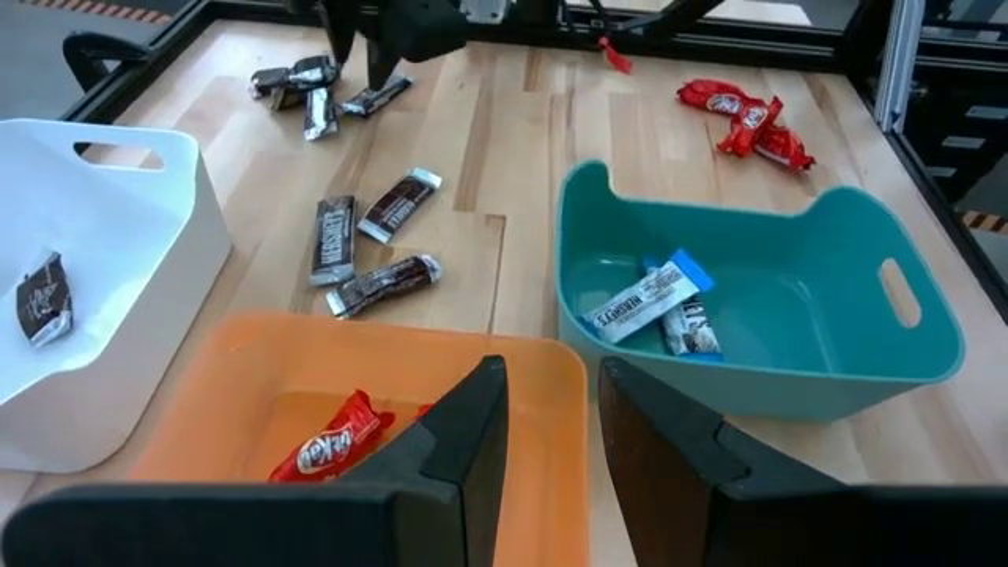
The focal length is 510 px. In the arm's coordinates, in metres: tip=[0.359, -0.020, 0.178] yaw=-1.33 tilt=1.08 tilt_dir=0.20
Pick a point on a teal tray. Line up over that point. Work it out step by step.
Teal tray: pixel (824, 355)
Going straight down, the gripper lands: below the image
Error right in the image ≈ 0.205 m
Error up in the image ≈ 0.128 m
Image right, in the arm's axes = (cos(yaw), sin(yaw)) = (cos(-1.33), sin(-1.33)) = (0.238, -0.971)
Image up, in the arm's axes = (-sin(yaw), cos(yaw)) = (0.971, 0.238)
Move = error right × image right + error up × image up = 0.205 × (0.238, -0.971) + 0.128 × (0.971, 0.238) = (0.173, -0.169) m
New position = tip + move = (0.359, -0.020) + (0.173, -0.169) = (0.532, -0.189) m
Length of the move = √(0.173² + (-0.169)²) = 0.242 m
Lined up before moving (within 0.02 m)? 0.242 ≥ 0.02, so no
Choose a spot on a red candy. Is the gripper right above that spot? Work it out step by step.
Red candy: pixel (340, 446)
Going straight down, the gripper lands: below the image
Error right in the image ≈ -0.085 m
Error up in the image ≈ 0.052 m
Image right, in the arm's axes = (cos(yaw), sin(yaw)) = (cos(-1.33), sin(-1.33)) = (0.238, -0.971)
Image up, in the arm's axes = (-sin(yaw), cos(yaw)) = (0.971, 0.238)
Move = error right × image right + error up × image up = -0.085 × (0.238, -0.971) + 0.052 × (0.971, 0.238) = (0.030, 0.095) m
New position = tip + move = (0.359, -0.020) + (0.030, 0.095) = (0.389, 0.075) m
Length of the move = √(0.030² + 0.095²) = 0.100 m
Lined up (within 0.02 m)? 0.100 ≥ 0.02, so no
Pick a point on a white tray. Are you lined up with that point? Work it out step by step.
White tray: pixel (131, 221)
Going straight down, the gripper lands: below the image
Error right in the image ≈ -0.272 m
Error up in the image ≈ 0.219 m
Image right, in the arm's axes = (cos(yaw), sin(yaw)) = (cos(-1.33), sin(-1.33)) = (0.238, -0.971)
Image up, in the arm's axes = (-sin(yaw), cos(yaw)) = (0.971, 0.238)
Move = error right × image right + error up × image up = -0.272 × (0.238, -0.971) + 0.219 × (0.971, 0.238) = (0.148, 0.316) m
New position = tip + move = (0.359, -0.020) + (0.148, 0.316) = (0.507, 0.296) m
Length of the move = √(0.148² + 0.316²) = 0.349 m
Lined up (within 0.02 m)? 0.349 ≥ 0.02, so no
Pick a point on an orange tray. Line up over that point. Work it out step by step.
Orange tray: pixel (281, 364)
Going straight down, the gripper lands: below the image
Error right in the image ≈ -0.127 m
Error up in the image ≈ 0.097 m
Image right, in the arm's axes = (cos(yaw), sin(yaw)) = (cos(-1.33), sin(-1.33)) = (0.238, -0.971)
Image up, in the arm's axes = (-sin(yaw), cos(yaw)) = (0.971, 0.238)
Move = error right × image right + error up × image up = -0.127 × (0.238, -0.971) + 0.097 × (0.971, 0.238) = (0.064, 0.146) m
New position = tip + move = (0.359, -0.020) + (0.064, 0.146) = (0.423, 0.126) m
Length of the move = √(0.064² + 0.146²) = 0.159 m
Lined up before moving (within 0.02 m)? 0.159 ≥ 0.02, so no
